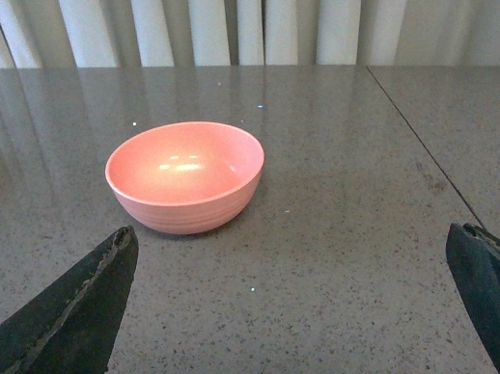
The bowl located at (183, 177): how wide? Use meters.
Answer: Close to 0.121 meters.
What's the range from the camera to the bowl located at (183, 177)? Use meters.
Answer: It's about 0.389 meters away.
